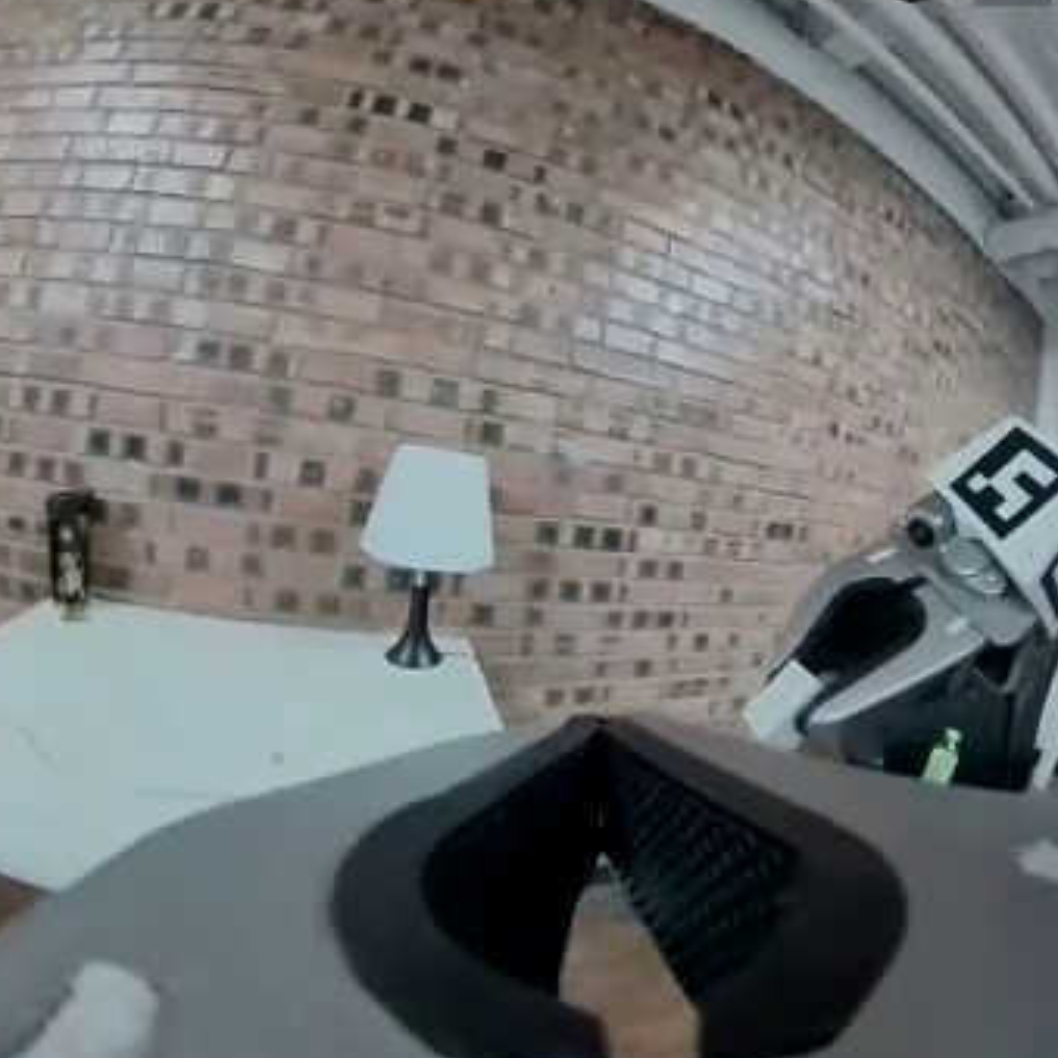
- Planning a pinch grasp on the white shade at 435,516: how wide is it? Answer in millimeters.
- approximately 173 millimetres
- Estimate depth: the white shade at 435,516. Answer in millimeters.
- approximately 662 millimetres
